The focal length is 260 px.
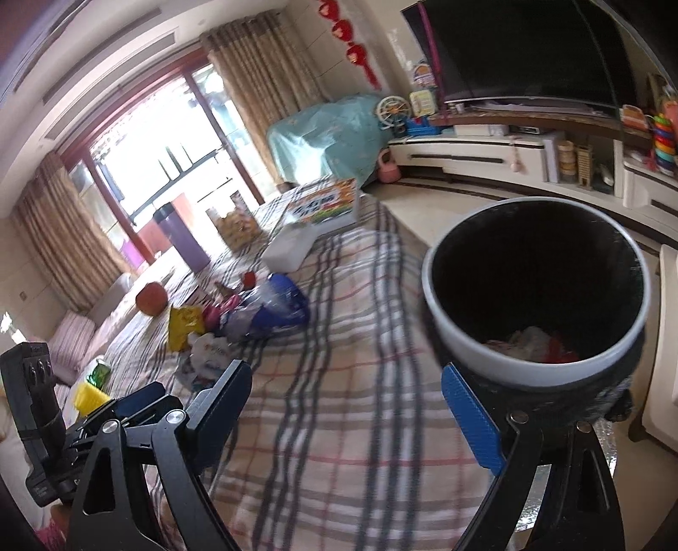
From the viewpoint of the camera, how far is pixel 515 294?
0.863 ft

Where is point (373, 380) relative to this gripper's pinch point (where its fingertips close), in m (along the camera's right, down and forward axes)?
(0.019, 0.027, 0.047)

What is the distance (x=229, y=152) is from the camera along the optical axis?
218.6 cm

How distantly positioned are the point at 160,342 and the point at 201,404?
40.0 centimetres

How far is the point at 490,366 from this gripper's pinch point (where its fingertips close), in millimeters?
85

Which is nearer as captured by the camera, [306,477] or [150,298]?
[306,477]

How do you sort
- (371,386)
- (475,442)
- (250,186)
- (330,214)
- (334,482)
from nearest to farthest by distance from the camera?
(475,442)
(334,482)
(371,386)
(330,214)
(250,186)

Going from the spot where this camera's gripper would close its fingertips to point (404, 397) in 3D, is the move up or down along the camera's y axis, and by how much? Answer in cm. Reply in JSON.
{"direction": "down", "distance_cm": 3.2}

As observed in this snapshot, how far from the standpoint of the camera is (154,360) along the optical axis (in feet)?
1.154

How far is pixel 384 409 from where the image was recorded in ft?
0.506

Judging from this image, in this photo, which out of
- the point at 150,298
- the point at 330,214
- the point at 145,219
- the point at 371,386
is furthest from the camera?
the point at 145,219

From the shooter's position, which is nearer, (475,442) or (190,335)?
(475,442)

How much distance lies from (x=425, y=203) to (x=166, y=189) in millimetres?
3650

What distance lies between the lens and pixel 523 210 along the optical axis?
0.219 metres

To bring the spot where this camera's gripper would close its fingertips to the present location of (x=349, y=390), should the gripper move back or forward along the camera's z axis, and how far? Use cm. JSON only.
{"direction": "forward", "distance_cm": 5.1}

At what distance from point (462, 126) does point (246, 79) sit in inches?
80.99

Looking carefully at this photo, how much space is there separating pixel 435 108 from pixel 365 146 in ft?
1.908

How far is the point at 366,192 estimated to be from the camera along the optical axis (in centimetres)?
189.0

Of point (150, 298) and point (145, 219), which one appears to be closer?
point (150, 298)

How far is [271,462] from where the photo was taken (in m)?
0.159

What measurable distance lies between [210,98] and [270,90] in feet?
2.689

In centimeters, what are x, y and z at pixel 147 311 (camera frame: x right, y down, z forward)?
(-48.5, 5.0, 50.8)

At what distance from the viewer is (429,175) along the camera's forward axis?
5.213 feet

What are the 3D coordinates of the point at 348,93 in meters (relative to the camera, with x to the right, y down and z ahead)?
(0.041, -1.924, 2.004)

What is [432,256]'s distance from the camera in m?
0.218

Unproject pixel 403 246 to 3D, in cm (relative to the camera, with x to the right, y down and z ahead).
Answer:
(6.5, -4.9, 28.1)

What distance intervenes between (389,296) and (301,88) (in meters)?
2.858
